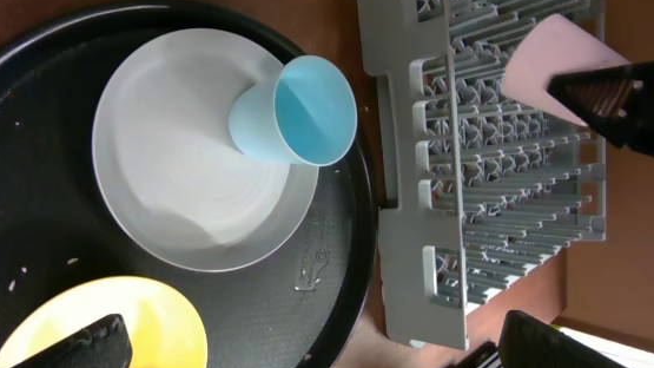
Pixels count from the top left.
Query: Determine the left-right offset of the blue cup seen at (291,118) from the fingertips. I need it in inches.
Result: left: 0.9 inches
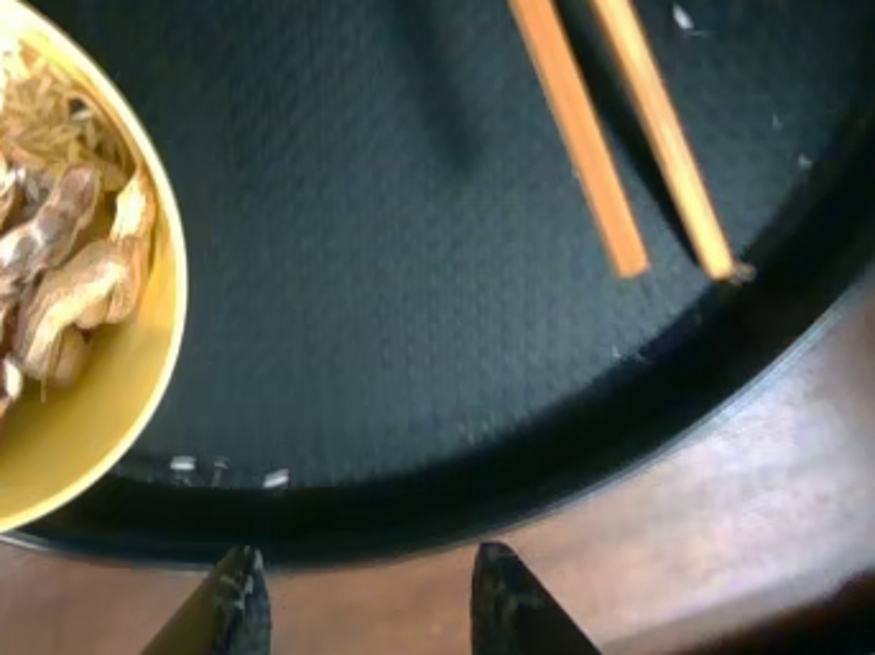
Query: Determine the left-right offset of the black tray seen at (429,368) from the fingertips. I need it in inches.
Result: right: 0.6 inches
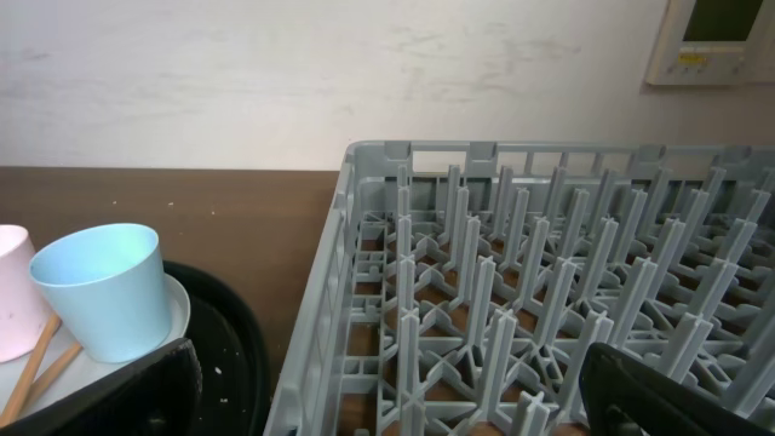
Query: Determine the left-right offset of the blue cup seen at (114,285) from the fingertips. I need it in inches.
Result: left: 6.9 inches
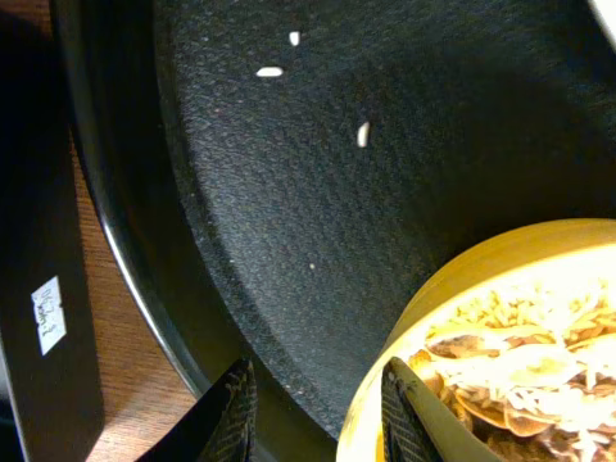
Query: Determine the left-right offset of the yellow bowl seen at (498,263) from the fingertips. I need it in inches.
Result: right: 1.6 inches
